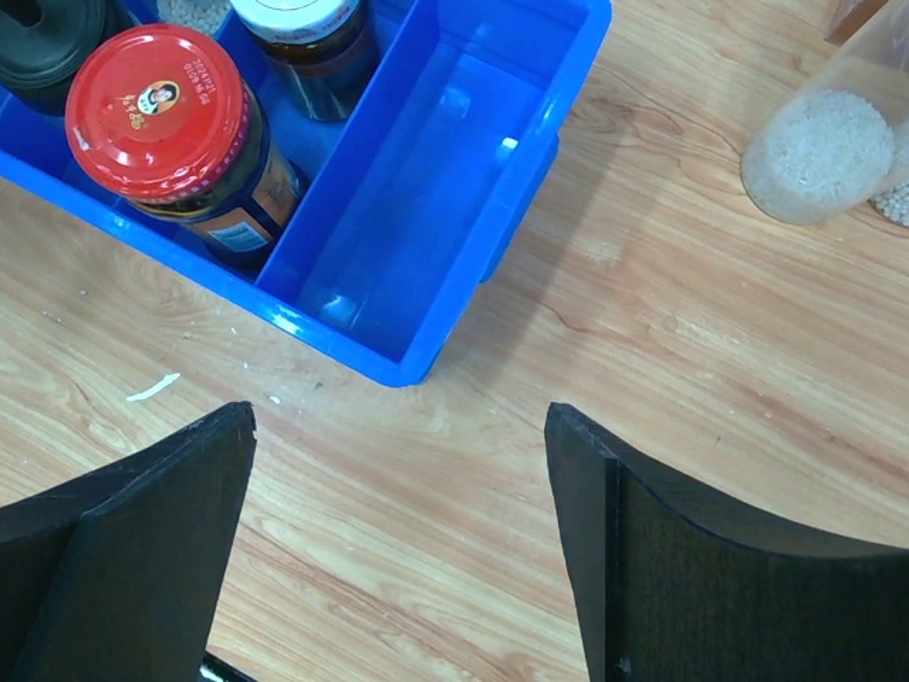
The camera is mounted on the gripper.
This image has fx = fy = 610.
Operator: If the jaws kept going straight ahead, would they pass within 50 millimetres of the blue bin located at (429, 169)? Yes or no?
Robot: No.
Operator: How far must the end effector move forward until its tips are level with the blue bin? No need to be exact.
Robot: About 218 millimetres.
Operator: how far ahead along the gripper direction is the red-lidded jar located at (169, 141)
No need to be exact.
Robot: About 107 millimetres.
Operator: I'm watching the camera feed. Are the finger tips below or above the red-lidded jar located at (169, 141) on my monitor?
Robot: Below.
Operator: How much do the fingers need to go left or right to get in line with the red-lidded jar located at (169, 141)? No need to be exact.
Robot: 82 millimetres to the left.
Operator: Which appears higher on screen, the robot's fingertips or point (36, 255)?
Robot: Point (36, 255).
